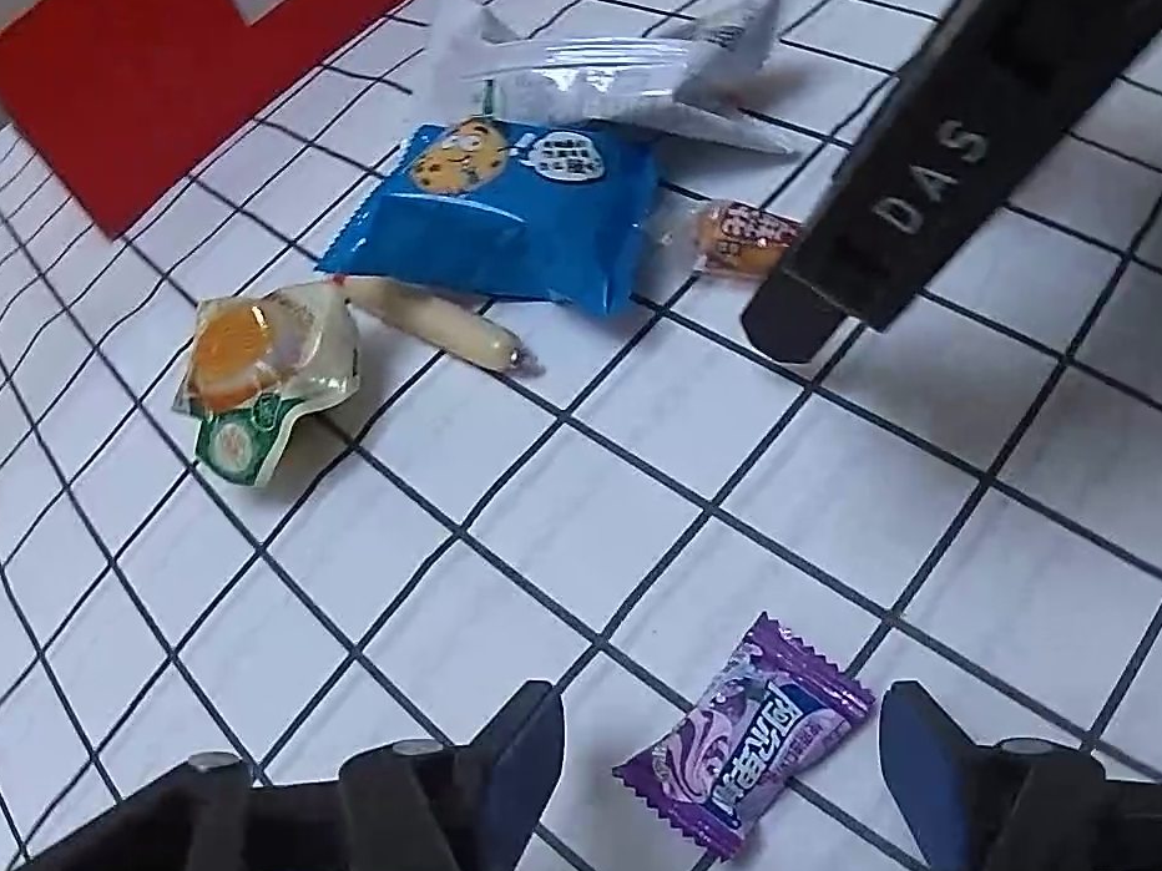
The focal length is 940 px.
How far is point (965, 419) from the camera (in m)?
0.204
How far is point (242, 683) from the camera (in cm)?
20.4
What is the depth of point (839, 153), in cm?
25.7
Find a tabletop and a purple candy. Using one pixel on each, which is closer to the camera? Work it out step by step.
Tabletop: at (110, 597), depth ≈ 22.7 cm
Purple candy: at (746, 737), depth ≈ 16.8 cm
Comparison: 16.8 < 22.7
Answer: purple candy
